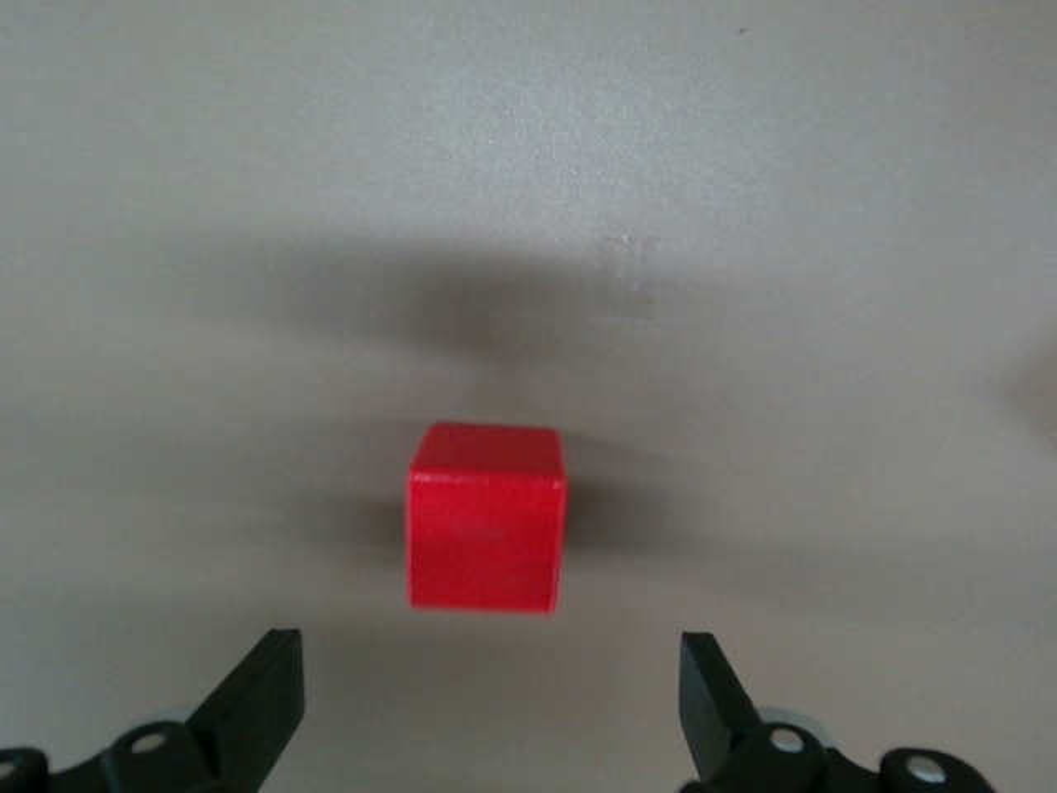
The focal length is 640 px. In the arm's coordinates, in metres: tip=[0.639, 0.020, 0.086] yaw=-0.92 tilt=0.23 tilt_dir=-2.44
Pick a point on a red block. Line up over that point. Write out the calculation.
Red block: pixel (486, 486)
Where the gripper would land: (500, 548)
Offset right in the image ~ -0.003 m
Offset up in the image ~ 0.022 m
Image right, in the arm's axes = (cos(yaw), sin(yaw)) = (cos(-0.92), sin(-0.92)) = (0.606, -0.796)
Image up, in the arm's axes = (-sin(yaw), cos(yaw)) = (0.796, 0.606)
Move = offset right * image right + offset up * image up = -0.003 * (0.606, -0.796) + 0.022 * (0.796, 0.606) = (0.016, 0.016) m
Goal = tip + move = (0.639, 0.020) + (0.016, 0.016) = (0.655, 0.036) m
Distance to move = sqrt(0.016**2 + 0.016**2) = 0.023 m
Lined up before the move (within 0.02 m)? 0.023 >= 0.02, so no
